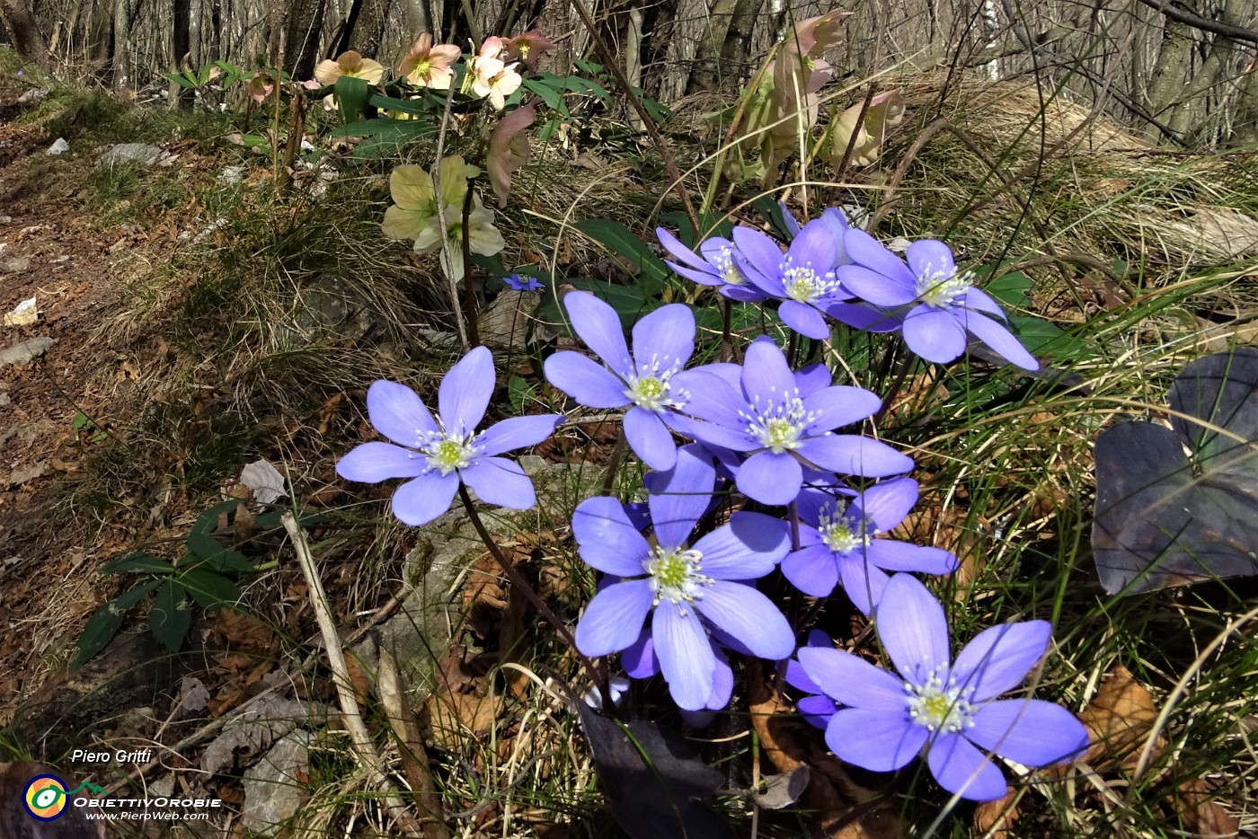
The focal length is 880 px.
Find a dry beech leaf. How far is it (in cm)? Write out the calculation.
Location: (1120, 721)
Edge pixels: (1111, 765), (1128, 669)
Span in the image = √((1128 − 1111)² + (765 − 669)²) = 97 px
Real span ≈ 1.3 cm
Depth = focal length × real span / span in the image = 880 × 1.3 / 97 = 11.8 cm
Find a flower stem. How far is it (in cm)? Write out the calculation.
Location: (537, 599)
Edge pixels: (459, 486), (613, 712)
Span in the image = √((613 − 459)² + (712 − 486)²) = 273 px
Real span ≈ 3.3 cm
Depth = focal length × real span / span in the image = 880 × 3.3 / 273 = 10.6 cm
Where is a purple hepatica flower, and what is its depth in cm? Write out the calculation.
Location: (943, 697)
Edge pixels: (799, 657), (1085, 737)
Span in the image = √((1085 − 799)² + (737 − 657)²) = 297 px
Real span ≈ 3.1 cm
Depth = focal length × real span / span in the image = 880 × 3.1 / 297 = 9.2 cm
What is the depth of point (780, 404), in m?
0.10
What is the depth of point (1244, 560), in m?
0.11
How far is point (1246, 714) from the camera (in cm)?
10.9
